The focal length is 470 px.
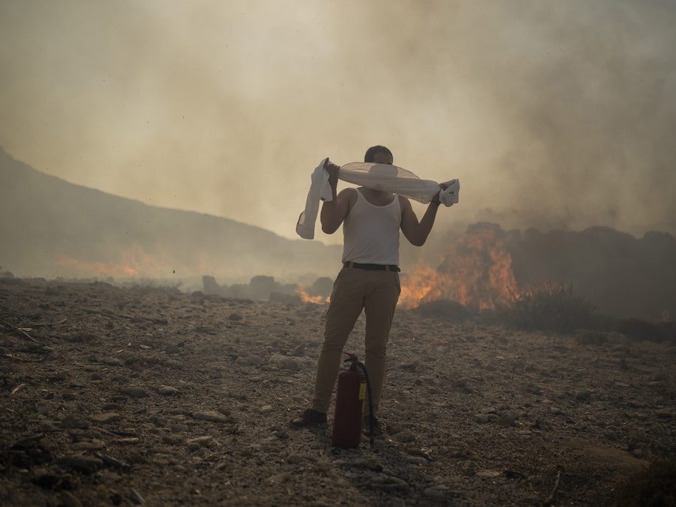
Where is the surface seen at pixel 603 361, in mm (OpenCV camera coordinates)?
(4546, 1841, 7904)

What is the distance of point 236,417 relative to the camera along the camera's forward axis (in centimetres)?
417

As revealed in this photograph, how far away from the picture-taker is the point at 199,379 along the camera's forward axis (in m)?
5.21

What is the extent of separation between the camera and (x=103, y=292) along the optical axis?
10246 millimetres

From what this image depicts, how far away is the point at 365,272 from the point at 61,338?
416 cm

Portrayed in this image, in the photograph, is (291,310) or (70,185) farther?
(70,185)

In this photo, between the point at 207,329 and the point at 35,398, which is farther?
the point at 207,329

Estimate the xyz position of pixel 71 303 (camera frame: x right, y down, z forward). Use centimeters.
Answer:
(-448, 85, 798)

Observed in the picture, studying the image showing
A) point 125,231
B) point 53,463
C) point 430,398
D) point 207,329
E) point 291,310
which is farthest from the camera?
point 125,231

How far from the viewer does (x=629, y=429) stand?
4.81m

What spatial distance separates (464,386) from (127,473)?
4326 millimetres

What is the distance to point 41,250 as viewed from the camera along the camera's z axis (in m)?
36.5

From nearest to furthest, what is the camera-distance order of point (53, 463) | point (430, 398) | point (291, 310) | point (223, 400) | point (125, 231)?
point (53, 463), point (223, 400), point (430, 398), point (291, 310), point (125, 231)

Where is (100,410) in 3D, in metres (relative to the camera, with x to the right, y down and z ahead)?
(-1.90, 1.26, 3.79)

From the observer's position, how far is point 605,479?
3410 millimetres

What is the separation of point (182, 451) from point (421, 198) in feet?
9.36

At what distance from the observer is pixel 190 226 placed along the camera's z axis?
201 feet

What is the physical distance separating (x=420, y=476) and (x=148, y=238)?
53257 millimetres

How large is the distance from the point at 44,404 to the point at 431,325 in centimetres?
854

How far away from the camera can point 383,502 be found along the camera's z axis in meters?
2.94

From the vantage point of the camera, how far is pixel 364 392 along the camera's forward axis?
3701 millimetres

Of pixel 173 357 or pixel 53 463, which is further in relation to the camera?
pixel 173 357

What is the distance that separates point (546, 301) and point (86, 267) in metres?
35.3
